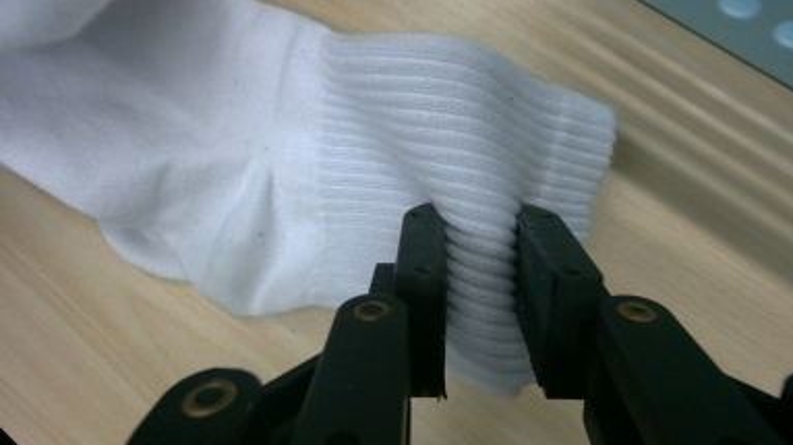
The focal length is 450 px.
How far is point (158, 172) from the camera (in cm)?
11.8
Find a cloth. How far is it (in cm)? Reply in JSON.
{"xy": [245, 133], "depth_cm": 11.5}
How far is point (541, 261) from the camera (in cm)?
7.9
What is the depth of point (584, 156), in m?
0.10
